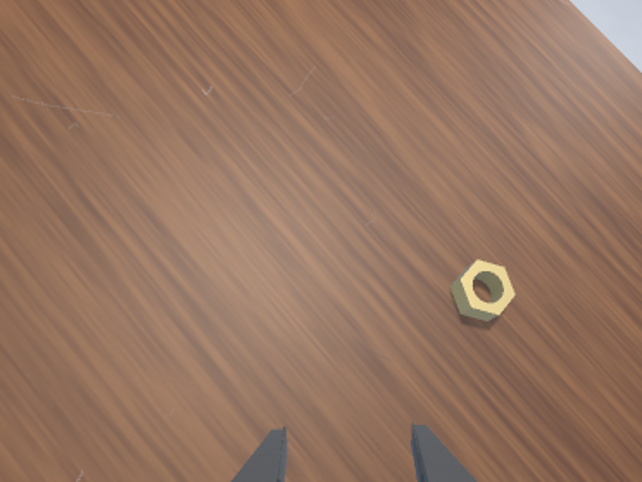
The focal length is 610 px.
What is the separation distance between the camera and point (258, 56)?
25.2cm

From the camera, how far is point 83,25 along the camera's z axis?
24.2cm

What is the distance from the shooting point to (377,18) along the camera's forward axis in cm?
27.2

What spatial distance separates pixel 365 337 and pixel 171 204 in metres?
0.085

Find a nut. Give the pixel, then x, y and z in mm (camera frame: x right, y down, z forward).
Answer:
[492,282], at (66, 16, 231)

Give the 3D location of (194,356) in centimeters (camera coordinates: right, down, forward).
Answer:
(-4.3, 3.9, 20.5)

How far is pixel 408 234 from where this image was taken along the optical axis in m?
0.237

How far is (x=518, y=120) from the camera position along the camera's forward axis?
268 mm

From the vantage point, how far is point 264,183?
233 mm

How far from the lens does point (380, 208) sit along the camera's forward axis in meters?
0.239

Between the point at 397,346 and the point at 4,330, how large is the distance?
0.132 meters

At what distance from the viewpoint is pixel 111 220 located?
0.216 meters

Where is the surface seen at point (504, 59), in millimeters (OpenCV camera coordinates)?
(84, -83, 278)
